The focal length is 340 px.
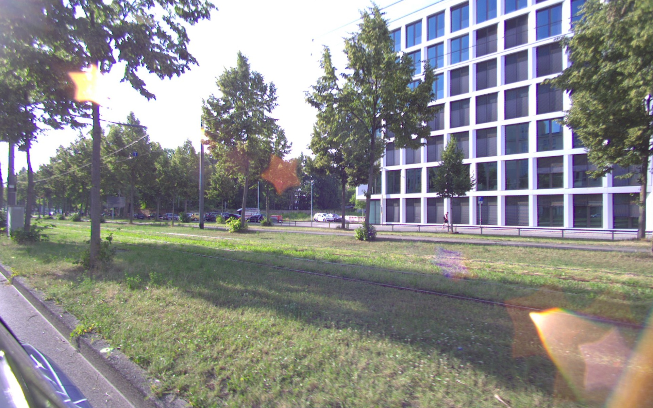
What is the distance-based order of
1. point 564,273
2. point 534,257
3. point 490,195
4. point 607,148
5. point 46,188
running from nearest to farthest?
point 564,273 < point 534,257 < point 607,148 < point 490,195 < point 46,188

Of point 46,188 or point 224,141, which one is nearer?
point 224,141

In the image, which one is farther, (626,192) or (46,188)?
(46,188)

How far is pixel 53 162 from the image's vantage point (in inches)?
2128

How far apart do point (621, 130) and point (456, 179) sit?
28.6 ft

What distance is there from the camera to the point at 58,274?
23.8 feet

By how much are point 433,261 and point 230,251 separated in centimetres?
690

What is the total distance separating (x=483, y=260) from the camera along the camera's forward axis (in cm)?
989

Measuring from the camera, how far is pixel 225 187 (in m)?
42.8

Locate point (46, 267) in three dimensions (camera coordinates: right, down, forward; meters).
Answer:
(-6.64, 1.51, 8.20)

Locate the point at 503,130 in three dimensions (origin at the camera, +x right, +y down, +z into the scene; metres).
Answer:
(18.01, -6.95, 33.58)

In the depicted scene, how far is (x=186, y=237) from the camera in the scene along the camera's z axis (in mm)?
19978

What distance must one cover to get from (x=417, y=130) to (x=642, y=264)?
920 cm

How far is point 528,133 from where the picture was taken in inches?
1270

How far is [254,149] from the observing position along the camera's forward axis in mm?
20748

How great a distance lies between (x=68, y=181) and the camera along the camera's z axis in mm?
49769

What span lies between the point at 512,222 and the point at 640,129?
17969mm

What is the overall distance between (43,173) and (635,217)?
7393cm

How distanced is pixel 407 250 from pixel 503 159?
1030 inches

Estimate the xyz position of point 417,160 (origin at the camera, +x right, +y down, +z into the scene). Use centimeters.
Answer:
(1124, -481, 3974)

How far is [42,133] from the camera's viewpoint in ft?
49.6

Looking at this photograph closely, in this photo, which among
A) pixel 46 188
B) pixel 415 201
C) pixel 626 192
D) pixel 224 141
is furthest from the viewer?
pixel 46 188

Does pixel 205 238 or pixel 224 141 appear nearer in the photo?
pixel 205 238
